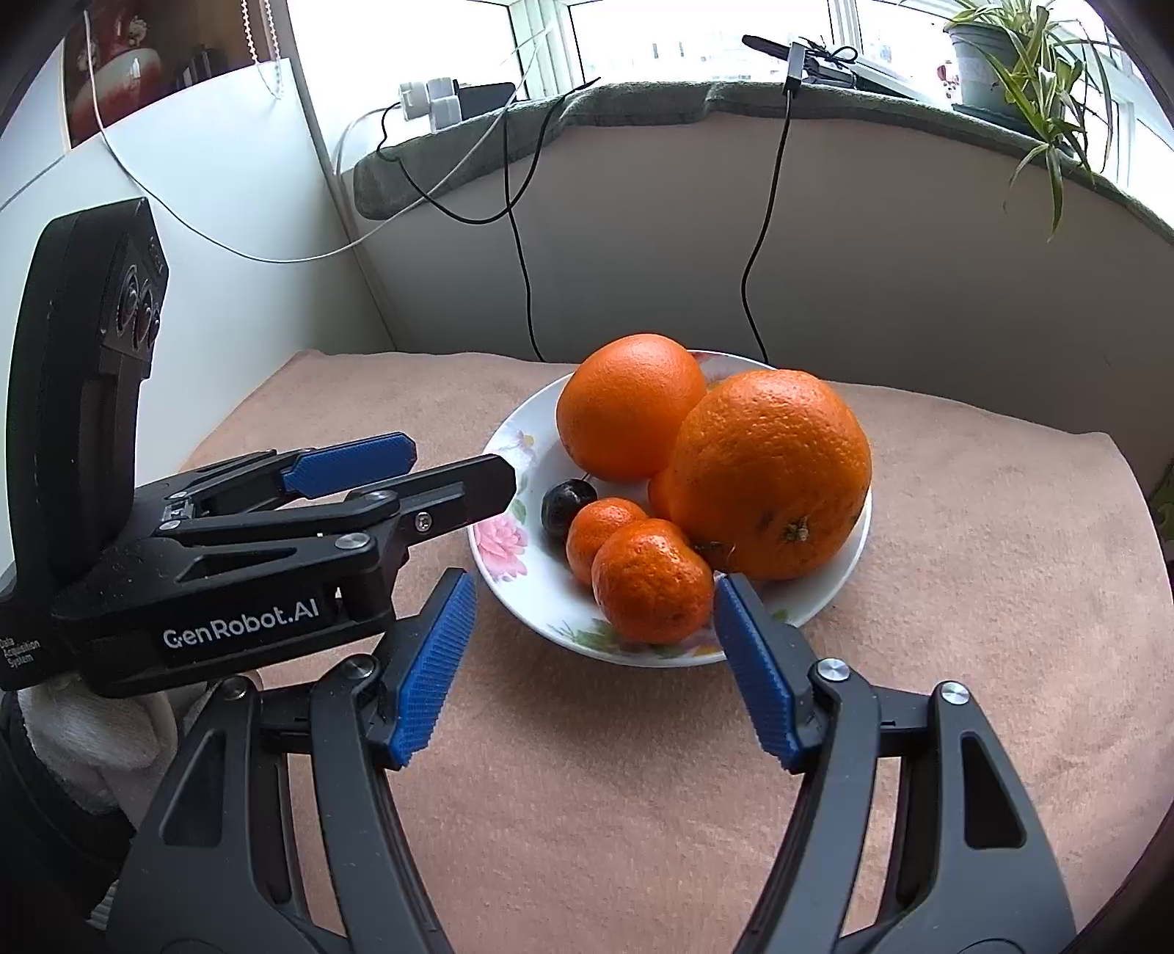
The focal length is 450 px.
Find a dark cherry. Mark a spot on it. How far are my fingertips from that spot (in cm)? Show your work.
Where the fingertips would meet: pixel (594, 589), depth ≈ 12.9 cm
Dark cherry: pixel (566, 508), depth ≈ 19.3 cm
Ahead = object depth − fingertip depth = 19.3 − 12.9 = 6.4 cm
Right of the fingertips ≈ -1.2 cm
Down from the fingertips ≈ -1.8 cm
Straight-line distance = √(ahead² + right² + down²) = √(6.4² + (-1.2)² + (-1.8)²) = 6.8 cm
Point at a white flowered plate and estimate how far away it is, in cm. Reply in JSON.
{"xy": [514, 558], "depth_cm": 18.2}
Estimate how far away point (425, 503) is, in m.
0.111
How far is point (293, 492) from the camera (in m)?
0.143
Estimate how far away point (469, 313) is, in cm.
50.1
